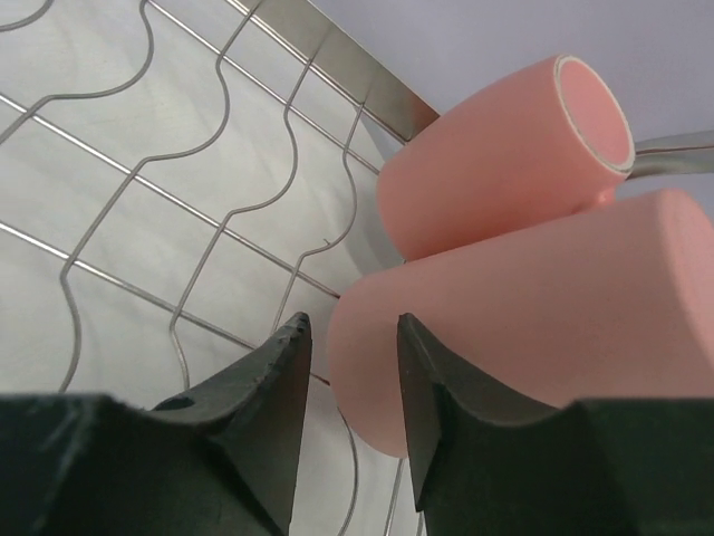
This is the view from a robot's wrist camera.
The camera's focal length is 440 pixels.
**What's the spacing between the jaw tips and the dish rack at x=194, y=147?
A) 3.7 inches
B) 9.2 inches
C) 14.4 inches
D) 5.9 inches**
D)

